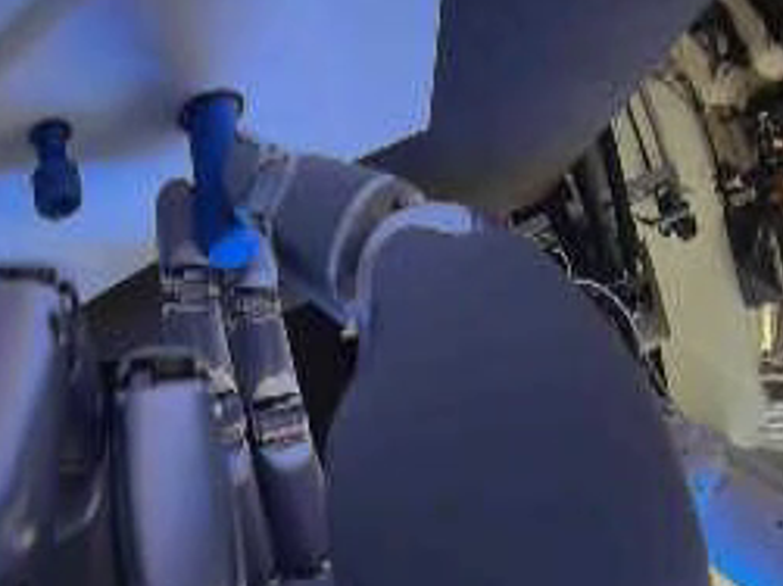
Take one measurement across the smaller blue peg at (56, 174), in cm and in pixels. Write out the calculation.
Real size ≈ 2.4 cm
Opposite edges: (53, 119), (59, 219)
Size in pixels = sqrt((59 - 53)^2 + (219 - 119)^2) = 100 px
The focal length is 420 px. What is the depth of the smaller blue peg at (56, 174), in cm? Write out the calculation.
Distance from the camera = focal length * real size / size in pixels = 420 * 2.4 / 100 = 10.1 cm
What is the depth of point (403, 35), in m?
0.139
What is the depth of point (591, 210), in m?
0.481
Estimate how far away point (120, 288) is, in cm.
25.5
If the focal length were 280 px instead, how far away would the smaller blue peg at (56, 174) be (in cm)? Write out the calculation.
Distance from the camera = focal length * real size / size in pixels = 280 * 2.4 / 100 = 6.7 cm
